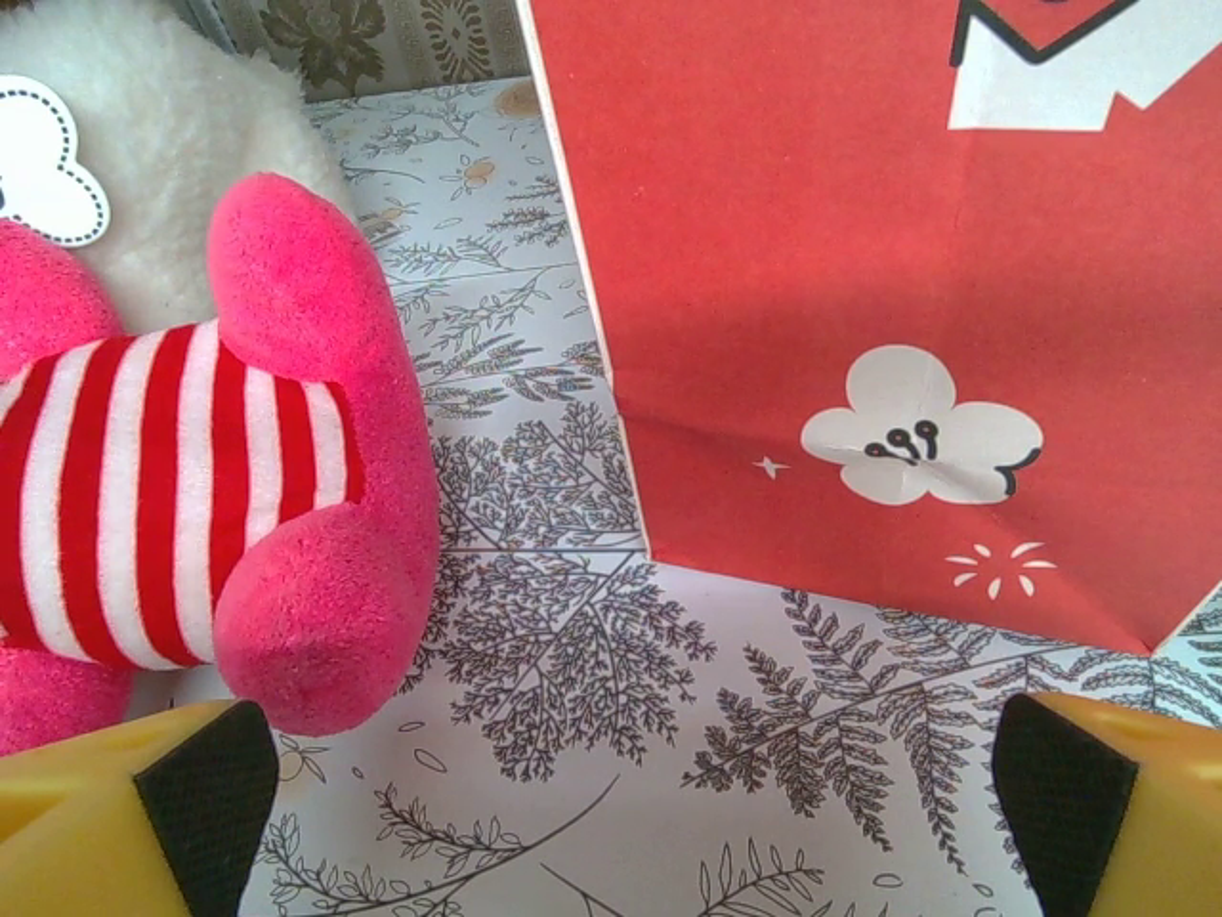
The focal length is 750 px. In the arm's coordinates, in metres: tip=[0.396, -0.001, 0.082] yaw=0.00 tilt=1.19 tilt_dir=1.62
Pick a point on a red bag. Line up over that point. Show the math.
Red bag: at (902, 239)
Going straight down, the gripper lands at: (675, 865)
Gap right in the picture ≈ 0.041 m
Gap up in the picture ≈ 0.050 m
Picture right, in the arm's axes = (cos(yaw), sin(yaw)) = (cos(0.00), sin(0.00)) = (1.000, 0.000)
Picture up, in the arm's axes = (-sin(yaw), cos(yaw)) = (0.000, 1.000)
Move = gap right * picture right + gap up * picture up = 0.041 * (1.000, 0.000) + 0.050 * (0.000, 1.000) = (0.041, 0.050) m
Target = tip + move = (0.396, -0.001) + (0.041, 0.050) = (0.437, 0.049) m
Length of the move = sqrt(0.041^2 + 0.050^2) = 0.065 m
Lined up already (within 0.02 m)? 0.065 >= 0.02, so no
